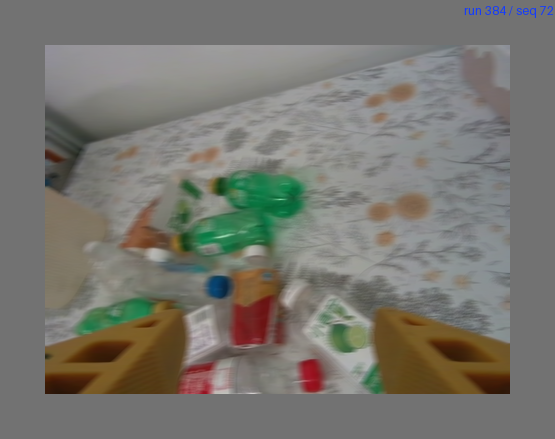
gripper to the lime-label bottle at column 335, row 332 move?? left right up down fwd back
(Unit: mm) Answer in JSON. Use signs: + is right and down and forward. {"right_mm": 60, "down_mm": 167, "forward_mm": 146}
